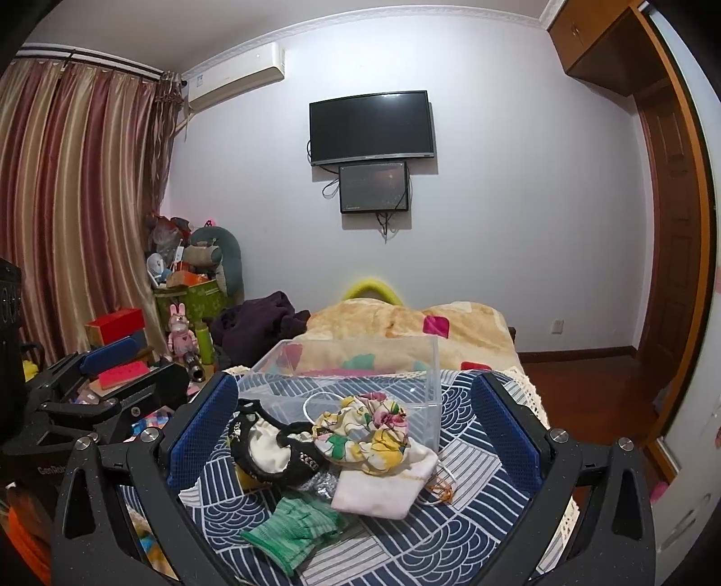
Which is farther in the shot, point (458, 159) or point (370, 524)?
point (458, 159)

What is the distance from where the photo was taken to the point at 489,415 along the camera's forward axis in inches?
3.64

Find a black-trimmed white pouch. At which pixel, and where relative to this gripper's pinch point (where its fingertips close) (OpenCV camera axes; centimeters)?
(271, 444), offset (-8.8, 11.8, 13.1)

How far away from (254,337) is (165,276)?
129.2cm

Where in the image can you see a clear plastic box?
(356,374)

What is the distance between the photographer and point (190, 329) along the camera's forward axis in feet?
3.706

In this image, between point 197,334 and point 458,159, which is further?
point 458,159

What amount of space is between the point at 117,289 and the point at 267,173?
4.309 ft

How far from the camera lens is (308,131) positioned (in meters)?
1.556

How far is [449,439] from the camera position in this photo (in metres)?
0.289

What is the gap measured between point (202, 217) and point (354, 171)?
4.058 ft

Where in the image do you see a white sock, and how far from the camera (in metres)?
[383, 489], 0.192 metres

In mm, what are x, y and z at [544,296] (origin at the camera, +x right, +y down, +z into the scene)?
(1235, -19, 1485)

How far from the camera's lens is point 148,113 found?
1.372 m

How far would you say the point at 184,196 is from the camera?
6.136 ft

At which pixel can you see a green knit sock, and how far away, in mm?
(298, 528), 170 mm

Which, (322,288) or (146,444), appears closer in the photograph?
(146,444)

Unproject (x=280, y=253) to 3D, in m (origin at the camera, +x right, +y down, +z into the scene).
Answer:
(-0.484, -0.310, 1.811)

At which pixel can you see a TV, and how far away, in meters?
(372, 129), 1.409 meters

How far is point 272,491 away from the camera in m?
0.241

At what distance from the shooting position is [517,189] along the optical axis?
1366 mm

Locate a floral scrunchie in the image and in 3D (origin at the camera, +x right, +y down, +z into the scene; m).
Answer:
(365,428), at (0.012, 0.119, 0.238)

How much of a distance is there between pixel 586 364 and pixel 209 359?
234.5 cm
